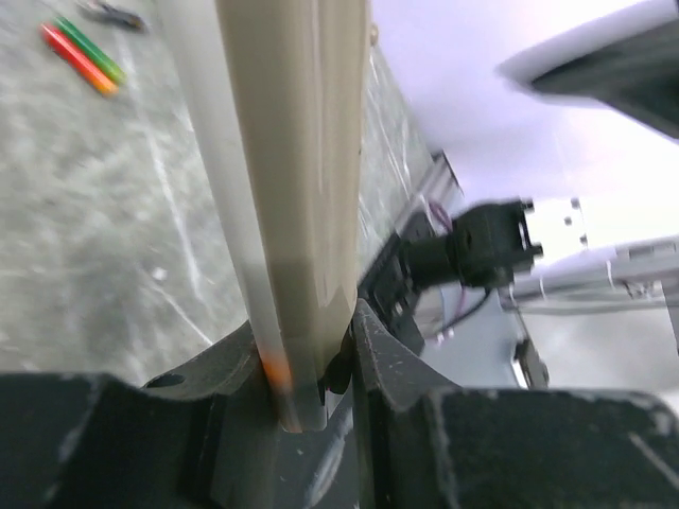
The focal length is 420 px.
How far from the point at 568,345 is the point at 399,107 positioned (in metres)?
0.628

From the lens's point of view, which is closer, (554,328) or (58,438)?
(58,438)

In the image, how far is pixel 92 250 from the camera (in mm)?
234

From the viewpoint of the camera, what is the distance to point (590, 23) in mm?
540

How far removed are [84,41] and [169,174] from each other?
0.295 ft

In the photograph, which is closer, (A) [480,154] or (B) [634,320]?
(A) [480,154]

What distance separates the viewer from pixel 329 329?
0.090 m

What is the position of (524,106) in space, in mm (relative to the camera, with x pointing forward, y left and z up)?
(628, -284, 230)

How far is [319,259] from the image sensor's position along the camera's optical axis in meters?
0.070

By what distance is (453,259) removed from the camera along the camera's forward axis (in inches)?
17.99

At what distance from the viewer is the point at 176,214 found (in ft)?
0.926

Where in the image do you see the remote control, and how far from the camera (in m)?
[302, 159], 0.054 m

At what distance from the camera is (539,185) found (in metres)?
0.687

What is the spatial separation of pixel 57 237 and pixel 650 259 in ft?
2.570

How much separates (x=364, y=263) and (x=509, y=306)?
45.0cm

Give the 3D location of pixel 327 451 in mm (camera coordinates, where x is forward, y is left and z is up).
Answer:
(338, 9, -159)

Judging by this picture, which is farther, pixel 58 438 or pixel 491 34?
pixel 491 34

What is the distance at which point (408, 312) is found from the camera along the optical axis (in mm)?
484

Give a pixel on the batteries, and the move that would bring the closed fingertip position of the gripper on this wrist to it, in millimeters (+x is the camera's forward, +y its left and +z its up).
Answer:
(84, 54), offset (99, 148, 140)
